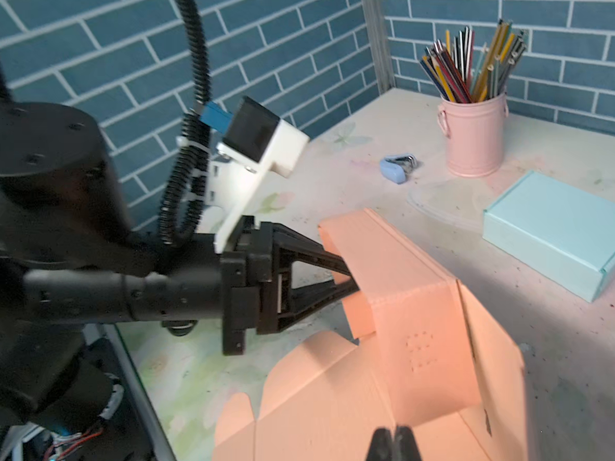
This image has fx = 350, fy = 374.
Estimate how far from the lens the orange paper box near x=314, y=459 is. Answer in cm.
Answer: About 22.9 centimetres.
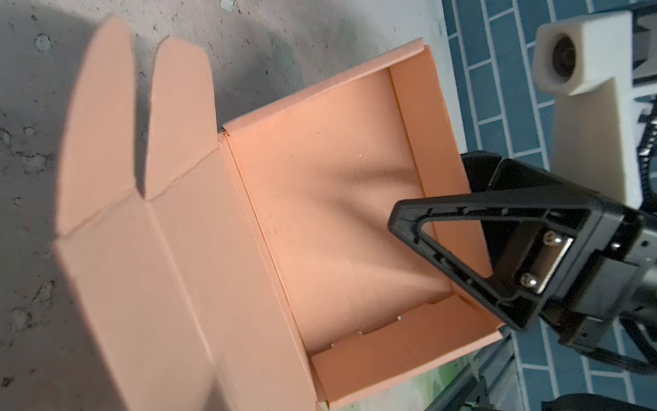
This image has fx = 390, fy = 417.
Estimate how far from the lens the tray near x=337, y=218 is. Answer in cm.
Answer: About 24.4 centimetres.
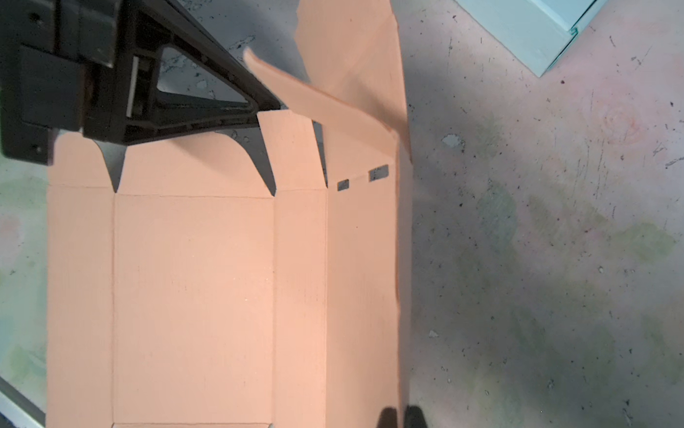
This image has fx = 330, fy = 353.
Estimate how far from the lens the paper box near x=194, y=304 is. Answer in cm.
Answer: About 23.7 centimetres.
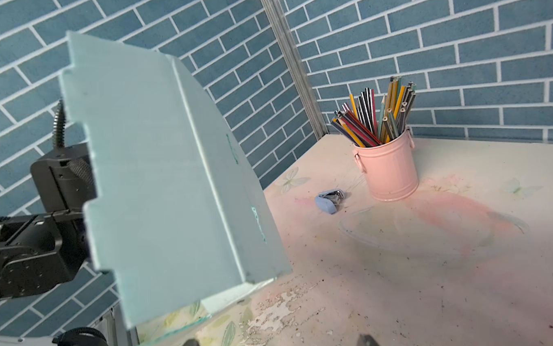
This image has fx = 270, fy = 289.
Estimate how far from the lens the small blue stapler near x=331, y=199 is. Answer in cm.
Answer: About 57.6 centimetres.
